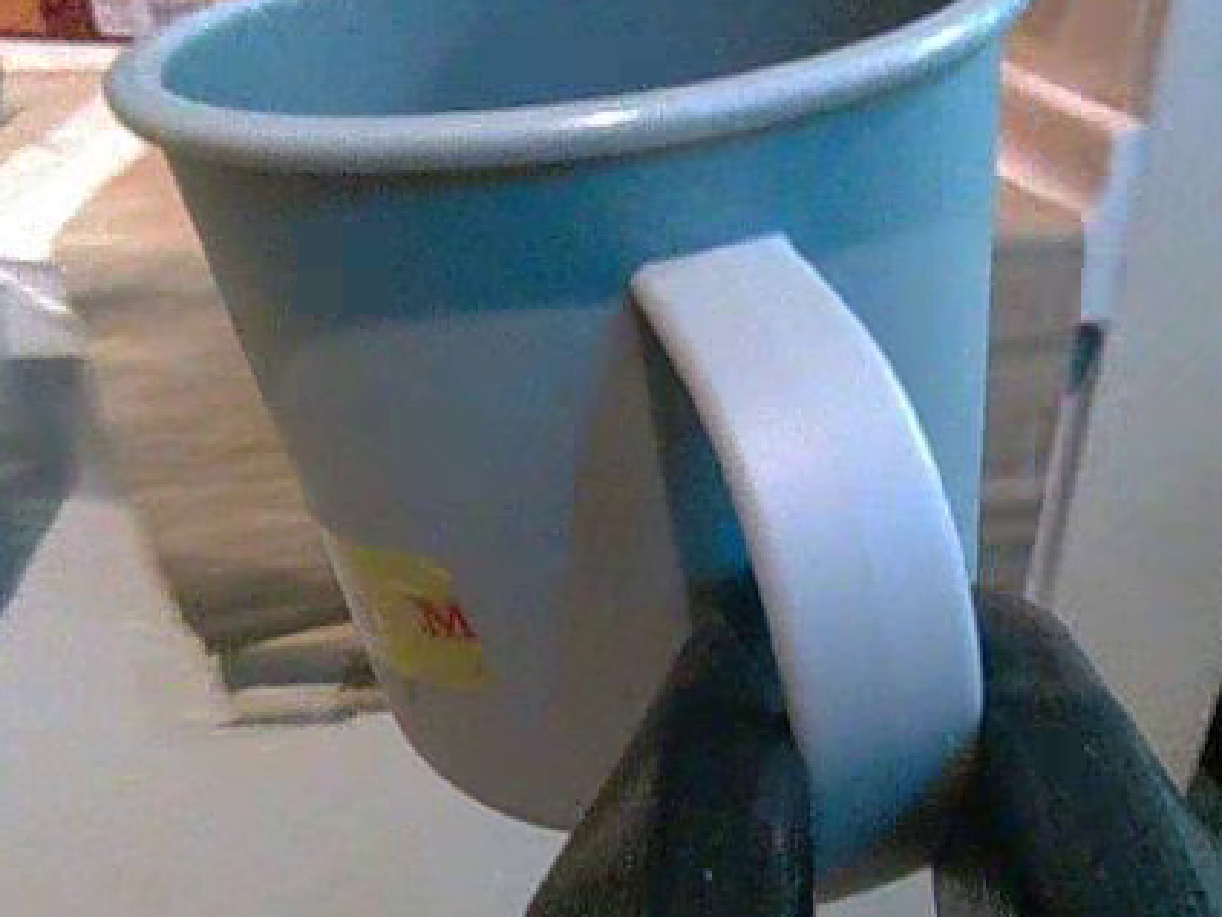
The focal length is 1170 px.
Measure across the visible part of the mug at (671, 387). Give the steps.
Physical size ≈ 7.4 cm
Endpoints: (250, 357), (980, 409)
Apparent size = √((980 − 250)² + (409 − 357)²) = 732 px
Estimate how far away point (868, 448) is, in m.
0.074
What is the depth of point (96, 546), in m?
0.409
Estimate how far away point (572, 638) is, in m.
0.113
